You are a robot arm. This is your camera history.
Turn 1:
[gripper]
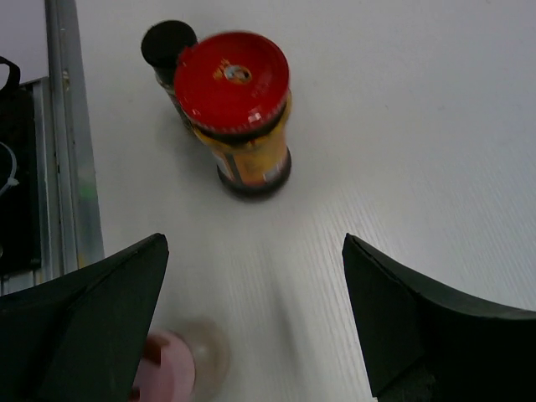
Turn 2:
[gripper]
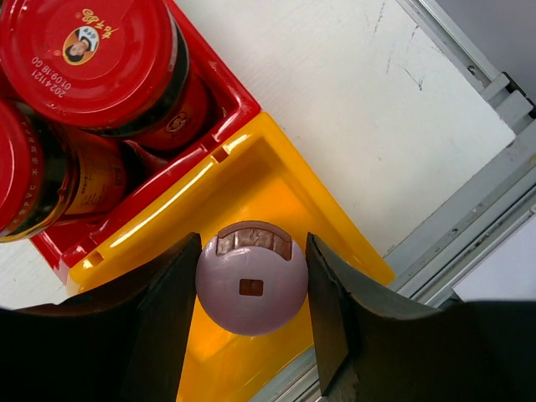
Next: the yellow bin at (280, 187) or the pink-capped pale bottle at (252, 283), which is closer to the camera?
pink-capped pale bottle

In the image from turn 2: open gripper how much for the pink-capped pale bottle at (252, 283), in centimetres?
4.5

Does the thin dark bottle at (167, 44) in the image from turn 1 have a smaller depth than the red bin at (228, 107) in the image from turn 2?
No

